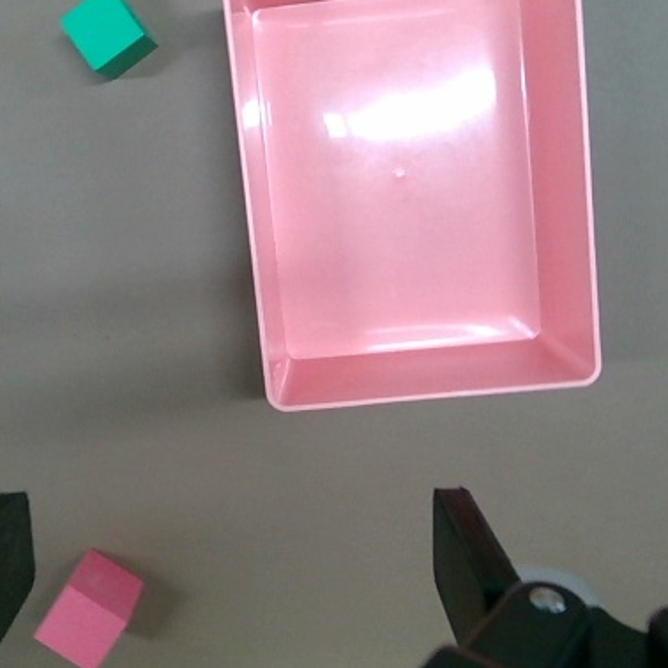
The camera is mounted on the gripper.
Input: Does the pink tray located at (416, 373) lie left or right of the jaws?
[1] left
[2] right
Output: [2] right
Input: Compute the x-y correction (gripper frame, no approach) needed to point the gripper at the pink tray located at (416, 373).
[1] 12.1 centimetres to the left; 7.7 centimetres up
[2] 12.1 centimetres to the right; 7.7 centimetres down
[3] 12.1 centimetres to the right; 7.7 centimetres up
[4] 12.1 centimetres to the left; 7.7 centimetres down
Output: [2] 12.1 centimetres to the right; 7.7 centimetres down
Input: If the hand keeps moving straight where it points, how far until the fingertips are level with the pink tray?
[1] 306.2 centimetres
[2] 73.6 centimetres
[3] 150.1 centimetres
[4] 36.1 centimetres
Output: [4] 36.1 centimetres
